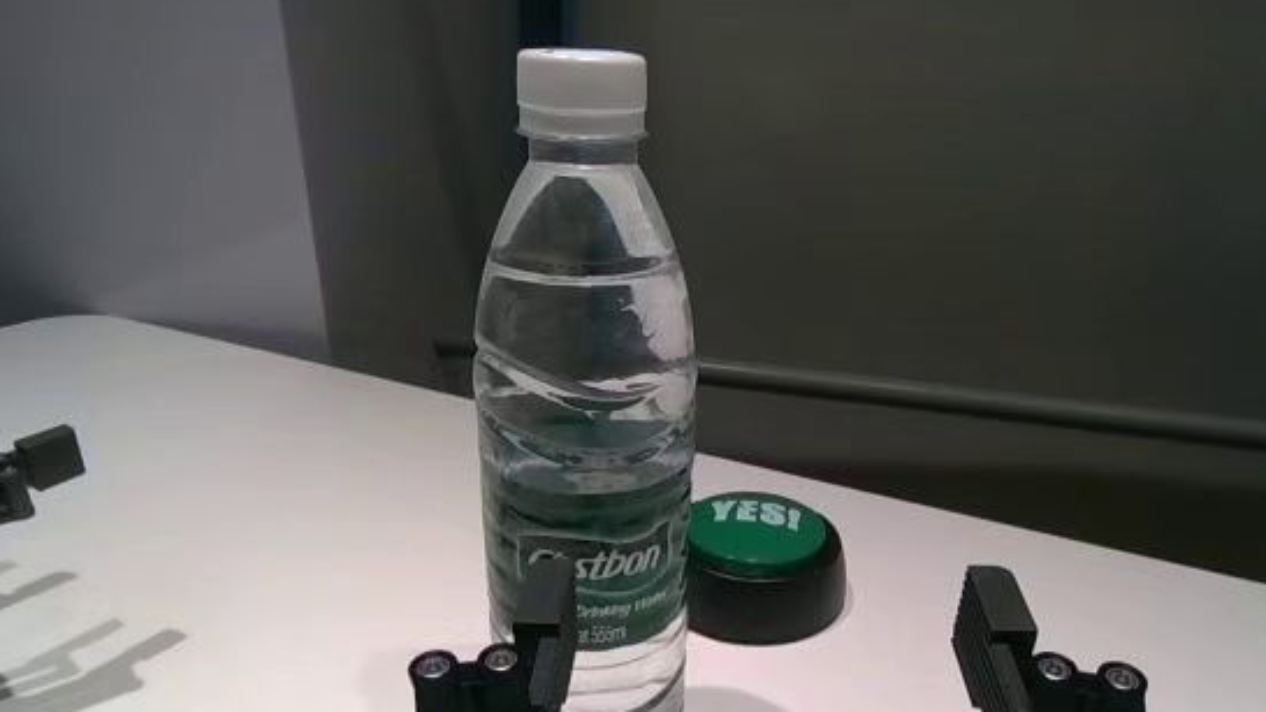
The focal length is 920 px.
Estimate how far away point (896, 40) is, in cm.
83.7
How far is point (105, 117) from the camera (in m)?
0.657
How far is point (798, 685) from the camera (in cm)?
36.9
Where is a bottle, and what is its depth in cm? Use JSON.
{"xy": [587, 362], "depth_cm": 23.6}
